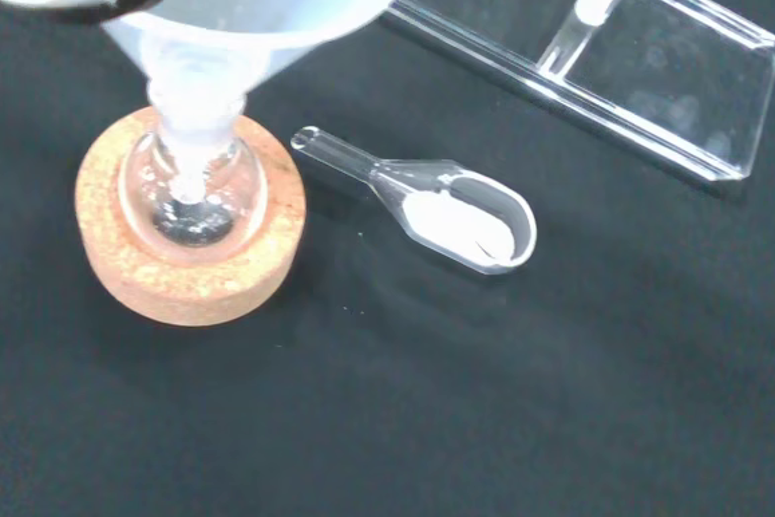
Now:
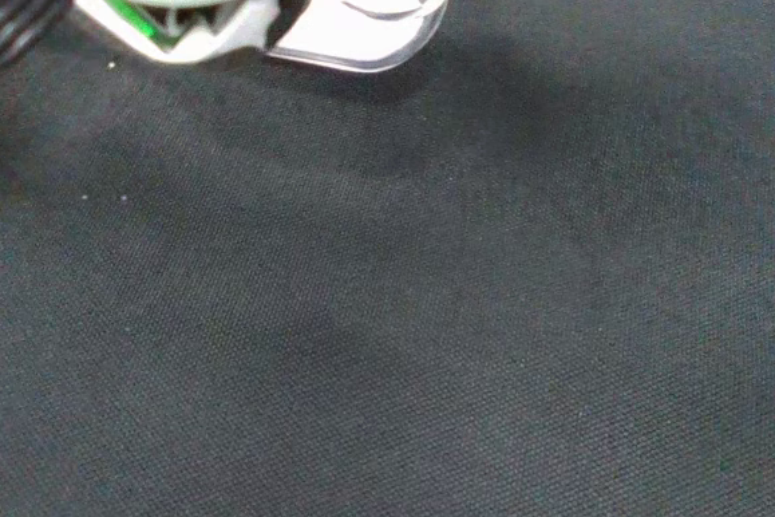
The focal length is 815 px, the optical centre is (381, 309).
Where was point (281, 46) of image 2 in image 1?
[445, 248]
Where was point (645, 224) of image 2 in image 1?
[589, 379]
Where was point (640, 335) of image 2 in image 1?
[574, 431]
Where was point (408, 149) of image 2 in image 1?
[493, 315]
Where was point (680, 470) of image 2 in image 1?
[576, 493]
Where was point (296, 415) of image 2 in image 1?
[428, 436]
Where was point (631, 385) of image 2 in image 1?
[566, 452]
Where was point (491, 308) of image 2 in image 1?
[516, 405]
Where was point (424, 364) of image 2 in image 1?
[484, 425]
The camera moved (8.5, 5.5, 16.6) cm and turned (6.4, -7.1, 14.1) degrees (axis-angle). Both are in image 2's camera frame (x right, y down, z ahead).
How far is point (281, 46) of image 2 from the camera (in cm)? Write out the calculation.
In image 1: (445, 248)
Lens distortion: small
Without the rotation = (445, 248) rotated by (-6.4, 7.1, -14.1) degrees = (541, 312)
Shift in y = 312 − 46 = 266 px
Pixels from centre = 312 − 309 = 3 px
Depth = (focal length × move down − pixels from centre × move ahead) ÷ shift = (815 × 5.5 − 3 × 16.6) ÷ 266 = (4482.5 − 49.8) ÷ 266 = 4432.7 ÷ 266 = 16.7 cm
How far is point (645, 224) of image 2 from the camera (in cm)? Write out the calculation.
In image 1: (589, 379)
Lens distortion: small
Without the rotation = (589, 379) rotated by (-6.4, 7.1, -14.1) degrees = (726, 407)
Shift in y = 407 − 224 = 183 px
Pixels from centre = 407 − 309 = 98 px
Depth = (focal length × move down − pixels from centre × move ahead) ÷ shift = (815 × 5.5 − 98 × 16.6) ÷ 183 = (4482.5 − 1626.8) ÷ 183 = 2855.7 ÷ 183 = 15.6 cm
